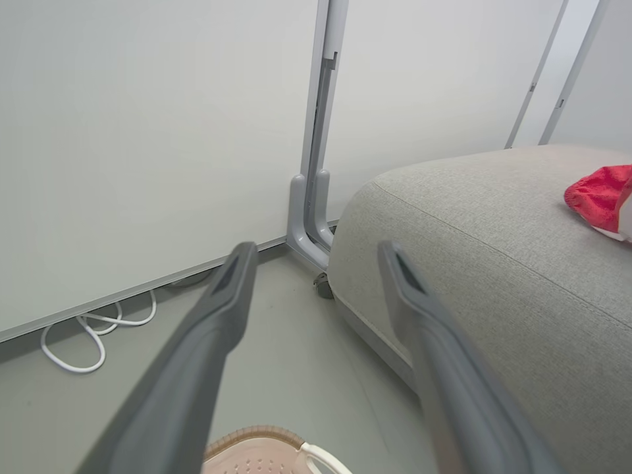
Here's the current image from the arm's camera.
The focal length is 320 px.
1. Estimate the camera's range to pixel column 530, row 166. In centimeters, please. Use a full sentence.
Measured from the camera, pixel column 530, row 166 is 56.8 centimeters away.
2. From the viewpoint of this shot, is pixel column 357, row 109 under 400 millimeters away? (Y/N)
N
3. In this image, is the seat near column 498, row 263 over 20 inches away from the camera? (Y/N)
N
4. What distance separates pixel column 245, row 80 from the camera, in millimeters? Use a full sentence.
The z-distance from the camera to pixel column 245, row 80 is 555 millimeters.
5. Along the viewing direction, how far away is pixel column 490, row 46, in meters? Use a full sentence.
The distance between the lens and pixel column 490, row 46 is 0.930 meters.
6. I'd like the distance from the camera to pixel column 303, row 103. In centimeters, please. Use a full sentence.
Pixel column 303, row 103 sits 65.7 centimeters from the camera.
